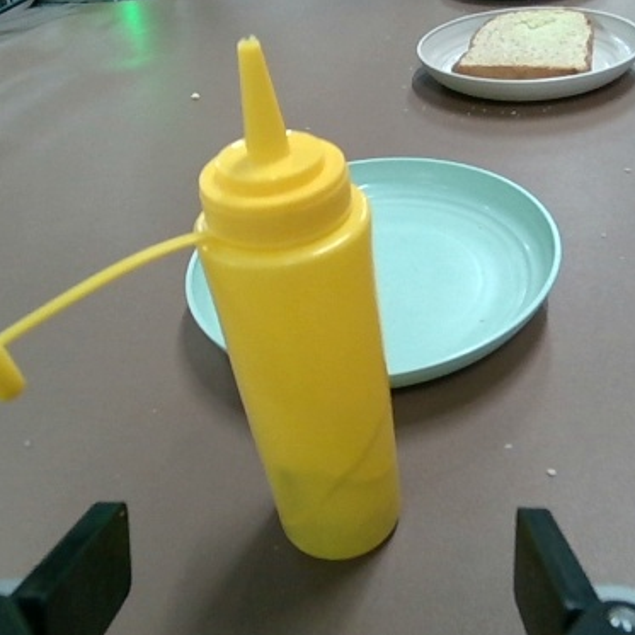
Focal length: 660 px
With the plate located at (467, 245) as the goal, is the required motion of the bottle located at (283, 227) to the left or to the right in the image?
Right
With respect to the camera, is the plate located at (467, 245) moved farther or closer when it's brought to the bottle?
Closer
